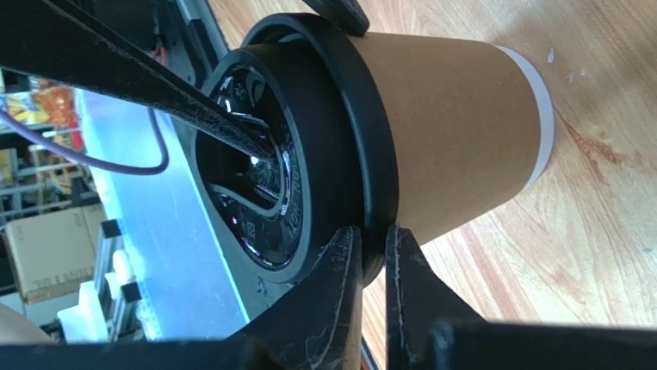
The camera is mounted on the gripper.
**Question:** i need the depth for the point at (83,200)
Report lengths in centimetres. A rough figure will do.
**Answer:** 425 centimetres.

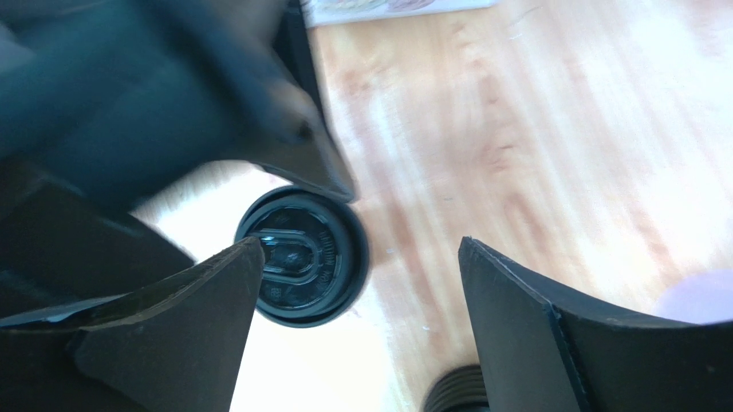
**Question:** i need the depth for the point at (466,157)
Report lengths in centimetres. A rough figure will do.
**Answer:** 31 centimetres.

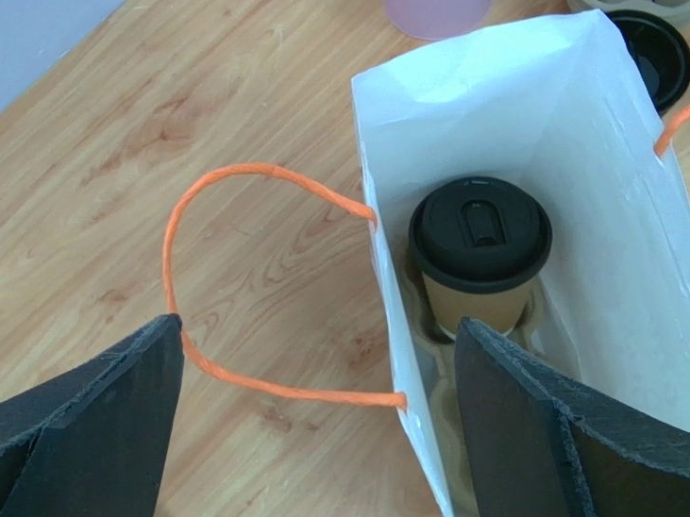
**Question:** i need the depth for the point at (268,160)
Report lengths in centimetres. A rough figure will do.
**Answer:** 56 centimetres.

